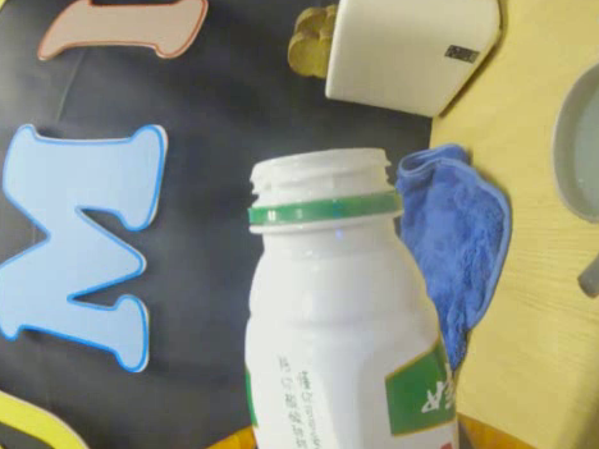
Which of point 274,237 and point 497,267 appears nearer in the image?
point 274,237

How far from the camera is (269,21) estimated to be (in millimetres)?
581

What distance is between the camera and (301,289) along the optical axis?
3.46 inches

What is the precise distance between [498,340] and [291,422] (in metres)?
0.242

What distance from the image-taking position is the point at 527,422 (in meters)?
0.198

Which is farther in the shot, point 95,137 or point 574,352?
point 95,137

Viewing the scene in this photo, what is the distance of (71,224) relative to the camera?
21.46 inches

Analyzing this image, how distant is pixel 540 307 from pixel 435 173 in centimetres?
21.8

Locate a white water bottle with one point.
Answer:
(341,354)

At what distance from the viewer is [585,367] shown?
0.164 metres

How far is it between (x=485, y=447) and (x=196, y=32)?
0.683 metres

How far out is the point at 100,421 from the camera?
51.7 centimetres

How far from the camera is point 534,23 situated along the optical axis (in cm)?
27.6

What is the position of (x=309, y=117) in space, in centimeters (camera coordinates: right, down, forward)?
(1.1, -17.3, 56.2)

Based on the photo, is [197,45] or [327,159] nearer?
[327,159]

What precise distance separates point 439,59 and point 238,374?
1.658 feet

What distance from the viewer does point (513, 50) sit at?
1.041 ft

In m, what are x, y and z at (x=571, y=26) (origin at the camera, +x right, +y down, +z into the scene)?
(0.190, -0.170, 0.216)
